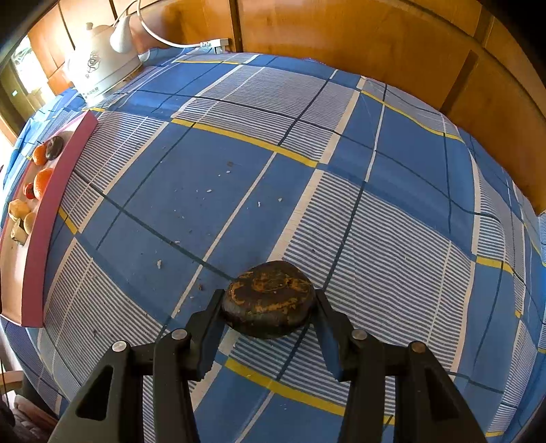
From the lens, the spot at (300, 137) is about 17.2 cm away.
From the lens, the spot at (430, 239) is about 13.4 cm away.
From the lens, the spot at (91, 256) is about 13.3 cm away.
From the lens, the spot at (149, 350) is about 6.7 cm away.
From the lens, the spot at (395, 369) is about 6.0 cm away.
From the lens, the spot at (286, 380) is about 10.4 cm away.
